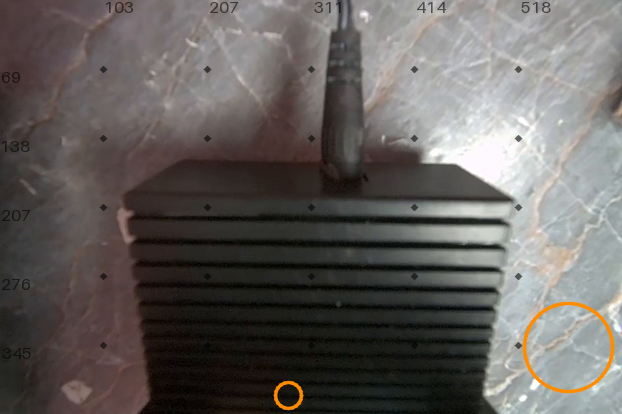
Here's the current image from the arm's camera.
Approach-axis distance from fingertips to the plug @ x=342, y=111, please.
0.6 cm
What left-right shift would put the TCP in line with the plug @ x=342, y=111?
right 0.7 cm
